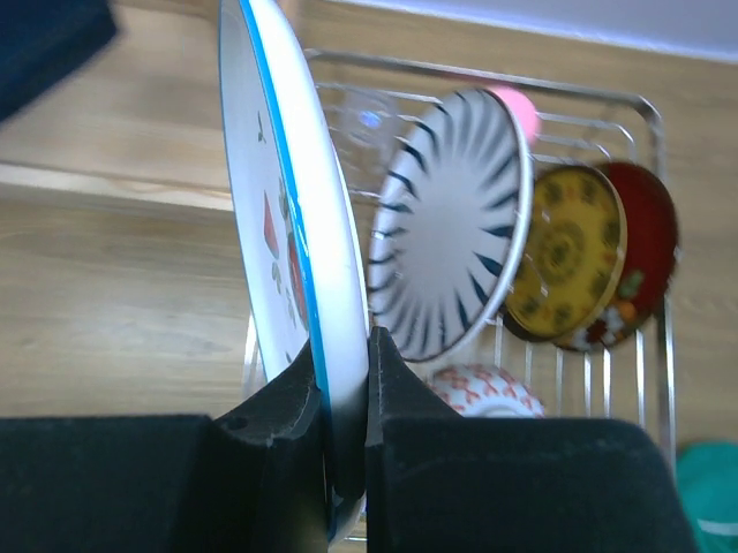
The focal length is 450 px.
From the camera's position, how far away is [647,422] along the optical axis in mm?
439

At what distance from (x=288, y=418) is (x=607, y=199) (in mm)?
329

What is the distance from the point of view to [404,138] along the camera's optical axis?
0.40 m

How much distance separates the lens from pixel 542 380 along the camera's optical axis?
1.435 ft

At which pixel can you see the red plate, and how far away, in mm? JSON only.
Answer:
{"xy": [646, 230], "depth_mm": 328}

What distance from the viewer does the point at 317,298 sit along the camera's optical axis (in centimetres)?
9.5

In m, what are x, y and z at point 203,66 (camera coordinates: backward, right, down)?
(-0.461, -0.173, -0.218)

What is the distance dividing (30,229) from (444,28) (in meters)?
0.47

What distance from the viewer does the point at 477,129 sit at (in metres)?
0.32

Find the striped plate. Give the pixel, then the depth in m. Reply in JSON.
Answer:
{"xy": [456, 247], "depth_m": 0.317}

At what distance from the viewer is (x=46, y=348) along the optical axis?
39.9cm

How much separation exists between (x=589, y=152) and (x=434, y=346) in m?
0.32

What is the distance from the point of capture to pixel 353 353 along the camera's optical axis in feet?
0.32

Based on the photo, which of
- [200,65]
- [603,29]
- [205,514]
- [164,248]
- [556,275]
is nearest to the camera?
[205,514]

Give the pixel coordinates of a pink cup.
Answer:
(516, 110)

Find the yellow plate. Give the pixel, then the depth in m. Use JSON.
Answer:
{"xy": [565, 255], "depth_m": 0.372}

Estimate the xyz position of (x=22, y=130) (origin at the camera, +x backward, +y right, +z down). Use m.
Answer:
(-0.431, -0.337, -0.143)

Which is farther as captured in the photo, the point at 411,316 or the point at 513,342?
the point at 513,342

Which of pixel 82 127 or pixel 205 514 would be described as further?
pixel 82 127

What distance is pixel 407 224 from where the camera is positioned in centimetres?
39.5

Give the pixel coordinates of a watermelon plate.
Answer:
[271, 230]

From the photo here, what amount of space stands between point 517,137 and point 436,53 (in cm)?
28.6
